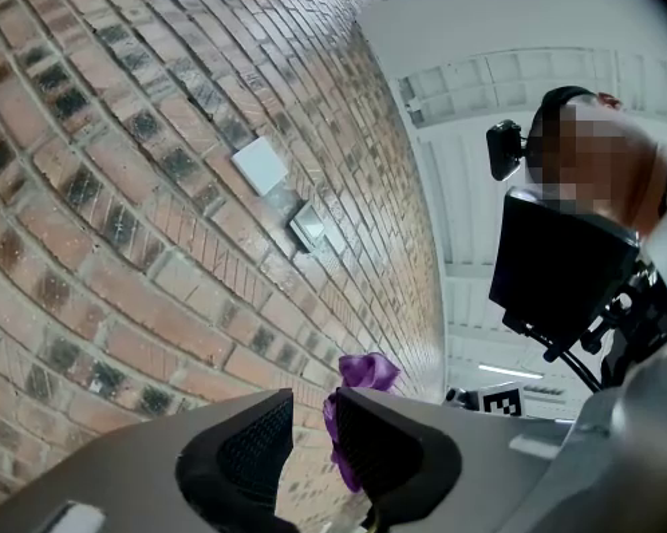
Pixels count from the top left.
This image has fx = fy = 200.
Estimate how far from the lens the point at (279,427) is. approx. 0.084 meters
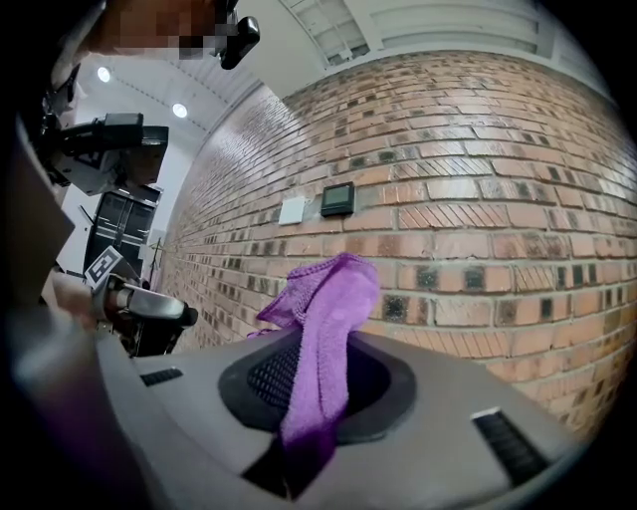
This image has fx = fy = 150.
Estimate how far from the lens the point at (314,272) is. approx. 0.102 meters
